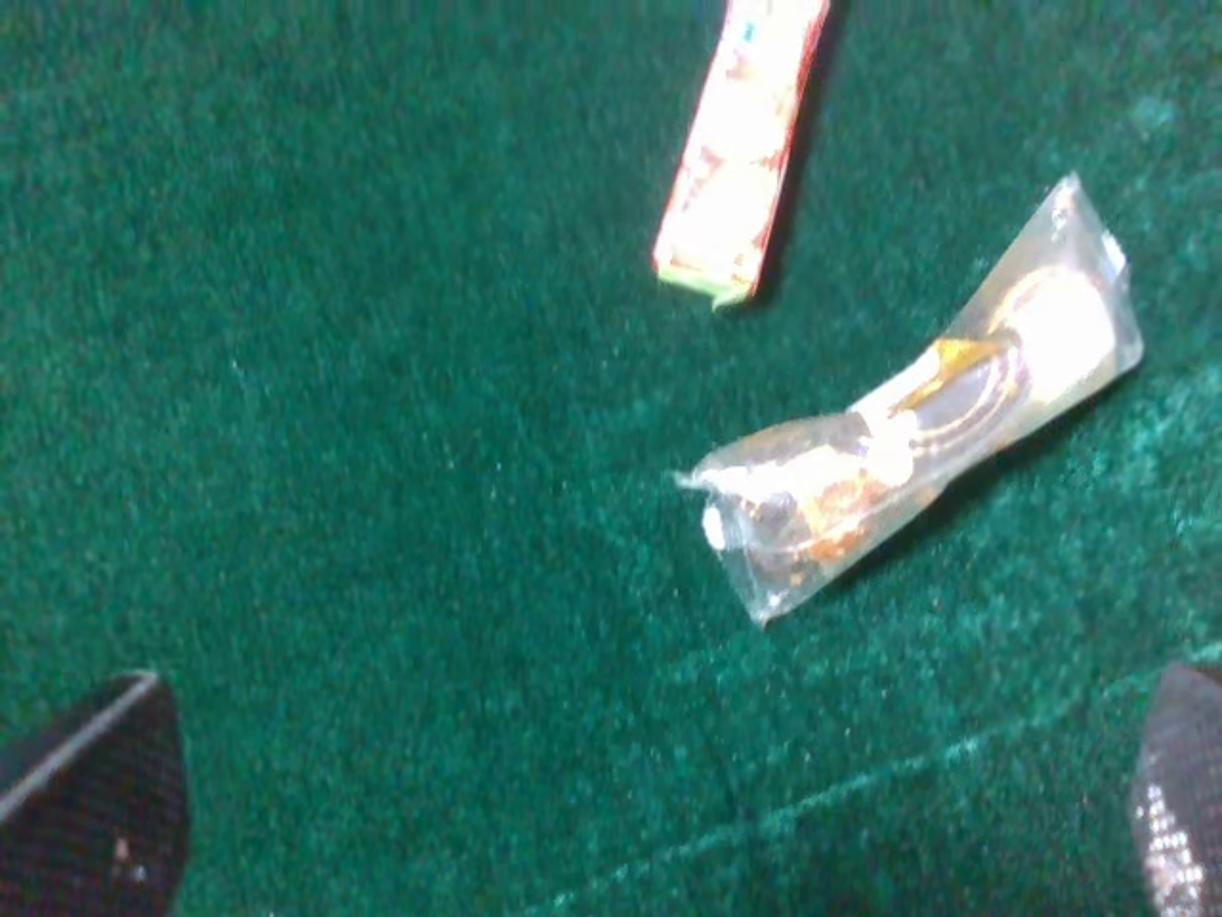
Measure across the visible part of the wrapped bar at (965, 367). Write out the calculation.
Real size ~ 13.8 cm
Edges: (712, 548), (1124, 254)
Size in pixels = sqrt((1124 - 712)**2 + (548 - 254)**2) = 506 px
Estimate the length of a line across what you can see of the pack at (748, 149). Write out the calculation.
Real size ~ 2.8 cm
Edges: (690, 134), (788, 159)
Size in pixels = sqrt((788 - 690)**2 + (159 - 134)**2) = 101 px
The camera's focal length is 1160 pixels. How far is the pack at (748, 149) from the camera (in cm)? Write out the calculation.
Depth = focal length * real size / size in pixels = 1160 * 2.8 / 101 = 32.2 cm
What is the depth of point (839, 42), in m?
0.35
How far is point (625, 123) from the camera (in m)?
0.35
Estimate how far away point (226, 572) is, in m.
0.33
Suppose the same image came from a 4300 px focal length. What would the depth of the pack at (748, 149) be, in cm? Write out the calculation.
Depth = focal length * real size / size in pixels = 4300 * 2.8 / 101 = 119.2 cm
